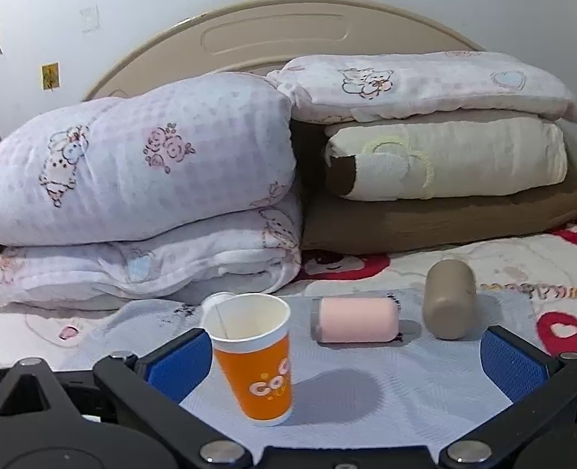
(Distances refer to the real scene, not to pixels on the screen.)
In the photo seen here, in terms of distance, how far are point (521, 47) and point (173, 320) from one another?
1224 millimetres

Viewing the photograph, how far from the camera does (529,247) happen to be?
730mm

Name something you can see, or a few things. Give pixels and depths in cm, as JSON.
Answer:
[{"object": "brown cup", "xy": [448, 299], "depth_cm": 50.3}, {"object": "pink cup", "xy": [357, 320], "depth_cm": 52.9}]

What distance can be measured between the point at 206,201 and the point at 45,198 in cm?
29.8

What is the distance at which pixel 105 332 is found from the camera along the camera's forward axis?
25.73 inches

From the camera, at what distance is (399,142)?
2.381ft

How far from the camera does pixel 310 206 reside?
84.8 centimetres

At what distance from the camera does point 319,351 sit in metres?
0.553

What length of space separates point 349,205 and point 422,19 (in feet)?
2.078

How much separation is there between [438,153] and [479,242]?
209mm

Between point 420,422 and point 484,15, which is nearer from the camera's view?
point 420,422

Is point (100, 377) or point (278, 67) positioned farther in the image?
point (278, 67)

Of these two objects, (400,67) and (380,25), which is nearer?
(400,67)

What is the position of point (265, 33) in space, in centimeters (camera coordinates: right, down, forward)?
(-7.5, -55.1, 106.1)

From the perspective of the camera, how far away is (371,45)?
3.452 ft

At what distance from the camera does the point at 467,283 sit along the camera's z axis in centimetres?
52.6

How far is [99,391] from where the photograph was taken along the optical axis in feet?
0.272

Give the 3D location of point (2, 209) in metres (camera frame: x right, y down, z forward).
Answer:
(-0.539, -0.046, 0.647)
